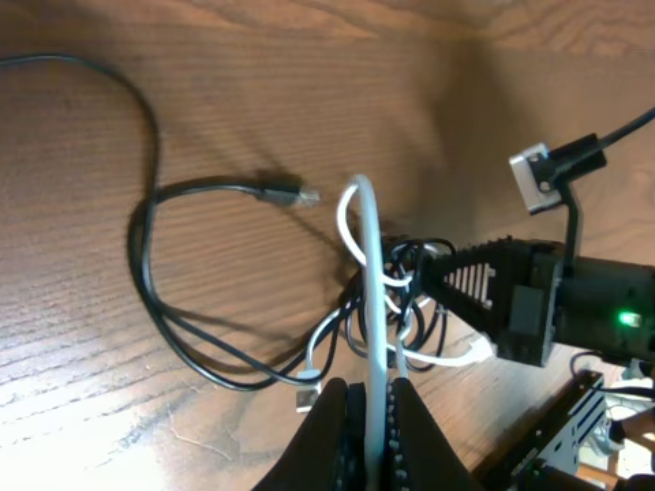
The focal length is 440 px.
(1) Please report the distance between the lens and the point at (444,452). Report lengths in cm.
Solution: 6.3 centimetres or so.
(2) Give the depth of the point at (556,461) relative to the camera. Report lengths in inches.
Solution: 17.0 inches, roughly.
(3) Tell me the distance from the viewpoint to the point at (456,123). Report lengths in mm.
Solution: Estimated at 360 millimetres.
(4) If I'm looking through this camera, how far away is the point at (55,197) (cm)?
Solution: Maybe 20.0 centimetres.
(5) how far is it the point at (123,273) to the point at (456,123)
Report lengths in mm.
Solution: I'd say 273 millimetres.
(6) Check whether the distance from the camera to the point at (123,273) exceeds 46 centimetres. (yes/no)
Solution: No.
